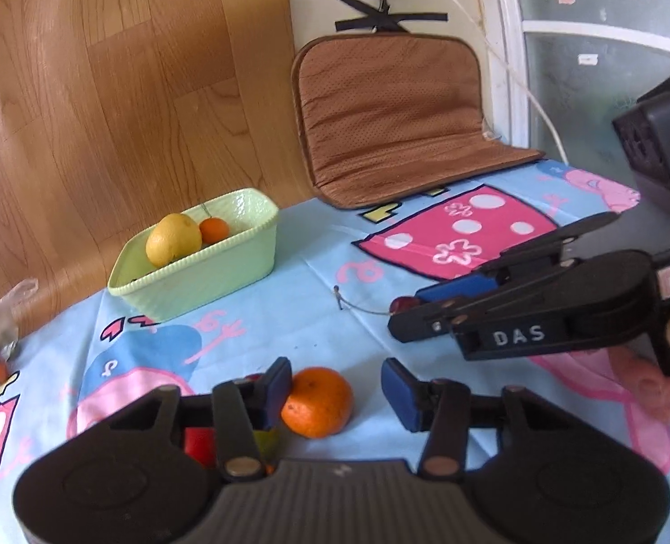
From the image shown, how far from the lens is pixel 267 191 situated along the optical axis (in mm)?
485

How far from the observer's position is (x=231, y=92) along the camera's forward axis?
39.2 cm

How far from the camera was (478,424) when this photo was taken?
88mm

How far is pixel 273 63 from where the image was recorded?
39.4cm

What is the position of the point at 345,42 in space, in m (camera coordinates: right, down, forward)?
(0.014, -0.341, 0.412)

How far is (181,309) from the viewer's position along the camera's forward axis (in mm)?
281

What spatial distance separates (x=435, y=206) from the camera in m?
0.363

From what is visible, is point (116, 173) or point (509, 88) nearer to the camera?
point (116, 173)

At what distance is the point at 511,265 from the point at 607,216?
0.069 meters

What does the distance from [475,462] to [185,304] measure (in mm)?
257

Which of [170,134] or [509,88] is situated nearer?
[170,134]

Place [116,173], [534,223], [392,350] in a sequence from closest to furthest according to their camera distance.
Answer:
[392,350] → [534,223] → [116,173]

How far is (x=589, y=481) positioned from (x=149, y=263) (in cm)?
41.8

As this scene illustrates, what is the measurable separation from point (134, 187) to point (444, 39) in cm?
56.2

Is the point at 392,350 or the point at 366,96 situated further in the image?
the point at 366,96

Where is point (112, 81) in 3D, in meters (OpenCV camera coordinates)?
(-0.278, -0.242, 0.299)

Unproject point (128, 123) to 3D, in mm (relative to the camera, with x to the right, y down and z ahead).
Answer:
(-264, -194, 341)

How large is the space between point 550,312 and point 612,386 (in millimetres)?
114

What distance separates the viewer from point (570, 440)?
0.182ft

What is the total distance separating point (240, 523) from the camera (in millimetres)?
42

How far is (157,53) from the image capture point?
308mm

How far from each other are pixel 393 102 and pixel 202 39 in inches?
12.05

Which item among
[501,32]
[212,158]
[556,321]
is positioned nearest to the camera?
[556,321]
